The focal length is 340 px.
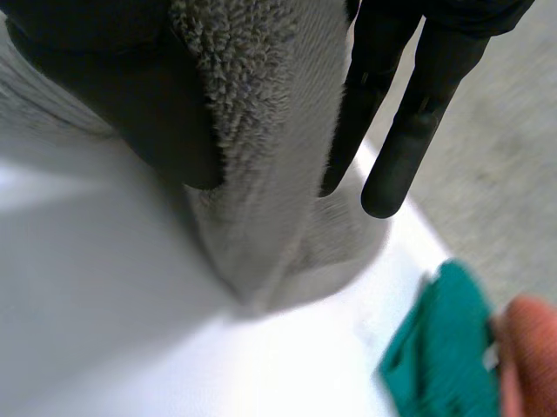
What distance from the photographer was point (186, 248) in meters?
0.150

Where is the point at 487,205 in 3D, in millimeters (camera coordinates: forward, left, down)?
(520, -324, 0)

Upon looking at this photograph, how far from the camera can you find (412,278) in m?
0.344

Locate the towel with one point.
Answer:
[262,129]

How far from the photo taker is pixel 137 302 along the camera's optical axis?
12.3 cm

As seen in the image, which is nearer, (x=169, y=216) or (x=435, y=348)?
(x=169, y=216)

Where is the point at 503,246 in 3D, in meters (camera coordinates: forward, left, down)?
(0.522, -0.350, 0.063)

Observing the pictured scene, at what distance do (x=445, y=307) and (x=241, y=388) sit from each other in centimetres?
18.0

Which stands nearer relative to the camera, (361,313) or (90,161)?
(90,161)

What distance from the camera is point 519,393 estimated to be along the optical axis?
0.190 meters

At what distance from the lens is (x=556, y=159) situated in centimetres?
46.4

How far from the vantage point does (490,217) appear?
1.712 feet

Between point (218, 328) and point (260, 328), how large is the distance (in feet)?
0.080

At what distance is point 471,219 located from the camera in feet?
1.760

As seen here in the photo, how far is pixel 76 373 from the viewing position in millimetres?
99

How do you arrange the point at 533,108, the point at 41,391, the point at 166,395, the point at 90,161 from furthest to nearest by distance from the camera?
the point at 533,108, the point at 90,161, the point at 166,395, the point at 41,391

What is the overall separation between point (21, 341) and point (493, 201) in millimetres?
582

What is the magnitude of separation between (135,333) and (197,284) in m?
0.033
